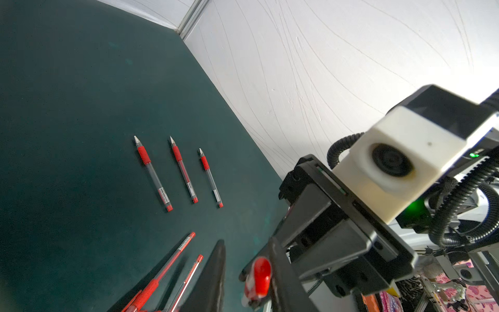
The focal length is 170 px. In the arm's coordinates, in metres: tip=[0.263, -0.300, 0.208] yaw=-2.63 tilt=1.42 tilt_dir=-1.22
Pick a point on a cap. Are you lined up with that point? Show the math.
Cap: pixel (257, 278)
Where the gripper would land, going straight down: (112, 311)
Offset right in the picture ≈ 0.004 m
Offset up in the picture ≈ -0.014 m (measured parallel to the ground, though from here the point appears above the landing spot)
Picture right, in the arm's axes = (cos(yaw), sin(yaw)) = (cos(-2.63), sin(-2.63)) = (-0.872, -0.490)
Picture up, in the arm's axes = (-sin(yaw), cos(yaw)) = (0.490, -0.872)
Move = offset right × picture right + offset up × picture up = 0.004 × (-0.872, -0.490) + (-0.014) × (0.490, -0.872) = (-0.010, 0.010) m
New position = tip + move = (0.263, -0.300) + (-0.010, 0.010) = (0.253, -0.290) m
Distance to move = √((-0.010)² + 0.010²) = 0.014 m
Lined up (within 0.02 m)? 0.014 < 0.02, so yes
